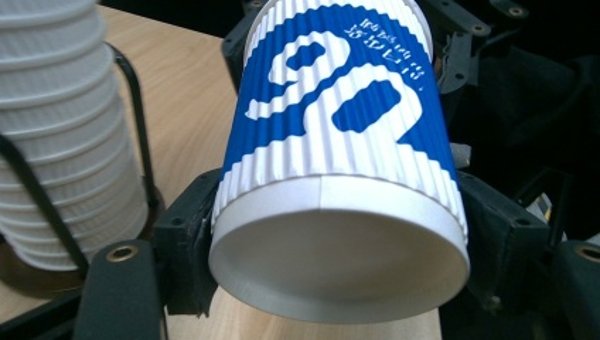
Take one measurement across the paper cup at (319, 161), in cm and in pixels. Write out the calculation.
Real span ≈ 5.1 cm
Endpoints: (224, 161), (452, 161)
Apparent span = 452 - 224 = 228 px
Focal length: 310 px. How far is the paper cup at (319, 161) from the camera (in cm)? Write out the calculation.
Distance = focal length · real span / apparent span = 310 · 5.1 / 228 = 6.9 cm
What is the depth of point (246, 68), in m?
0.085
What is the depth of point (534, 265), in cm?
6.5
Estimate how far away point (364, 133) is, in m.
0.061
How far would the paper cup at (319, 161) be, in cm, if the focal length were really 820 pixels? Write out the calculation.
Distance = focal length · real span / apparent span = 820 · 5.1 / 228 = 18.3 cm
